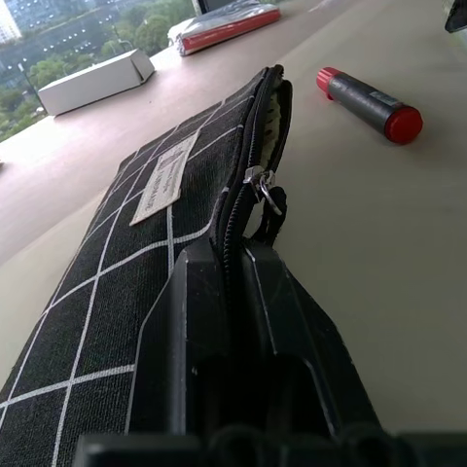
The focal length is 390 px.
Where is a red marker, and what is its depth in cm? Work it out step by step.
Pixel: (383, 112)
Opposite edges: (361, 117), (375, 90)
Apparent size = √((375 − 361)² + (117 − 90)²) = 30 px
True size ≈ 1.4 cm
Distance from the camera = focal length × true size ÷ apparent size = 390 × 1.4 ÷ 30 = 18.2 cm
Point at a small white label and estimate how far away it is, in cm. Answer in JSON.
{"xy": [161, 194], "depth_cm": 15.3}
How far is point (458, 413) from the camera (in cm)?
8.7
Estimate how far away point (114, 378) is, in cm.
9.8
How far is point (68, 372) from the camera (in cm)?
11.1
